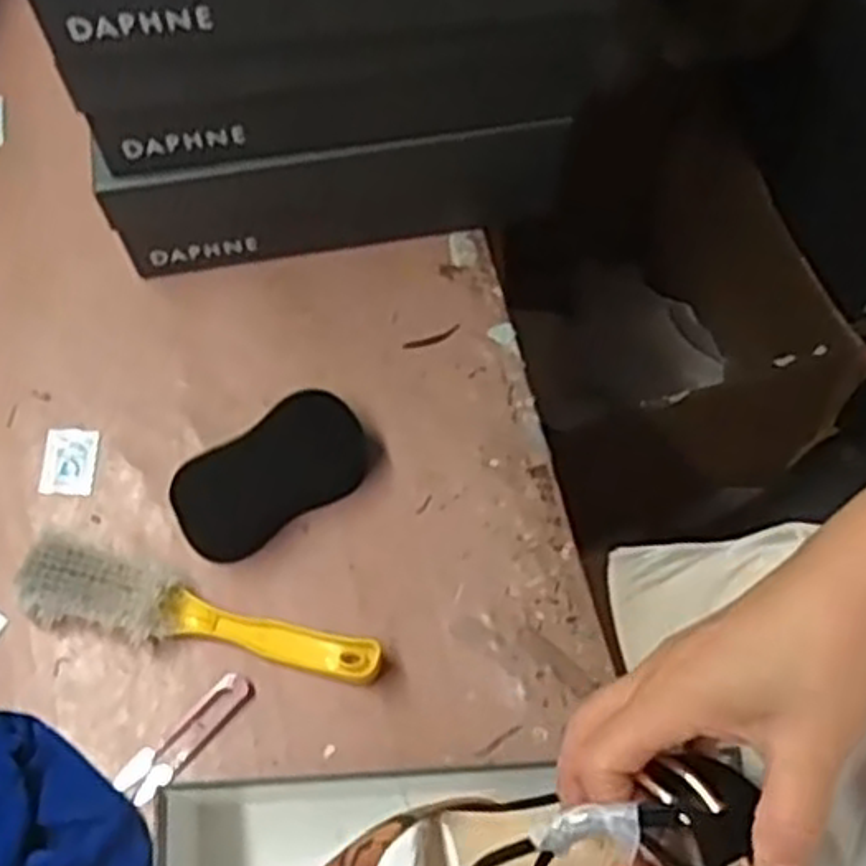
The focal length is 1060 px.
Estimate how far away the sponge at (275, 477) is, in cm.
66.9
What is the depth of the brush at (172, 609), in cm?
64.0
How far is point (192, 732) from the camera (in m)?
0.631
